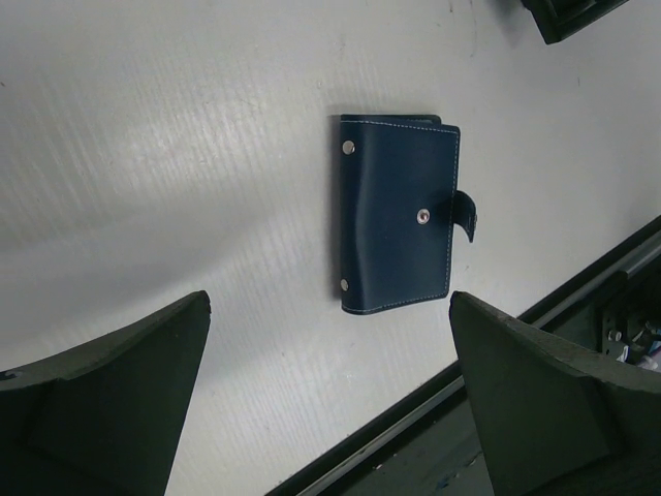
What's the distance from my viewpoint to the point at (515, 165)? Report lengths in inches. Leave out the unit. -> 11.2
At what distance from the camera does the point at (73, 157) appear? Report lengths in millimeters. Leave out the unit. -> 152
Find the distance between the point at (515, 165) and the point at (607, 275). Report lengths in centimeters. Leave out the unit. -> 20.2
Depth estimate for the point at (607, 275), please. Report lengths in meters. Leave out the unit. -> 0.397
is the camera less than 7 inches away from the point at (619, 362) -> yes
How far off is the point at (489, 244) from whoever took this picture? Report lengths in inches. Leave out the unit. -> 11.3
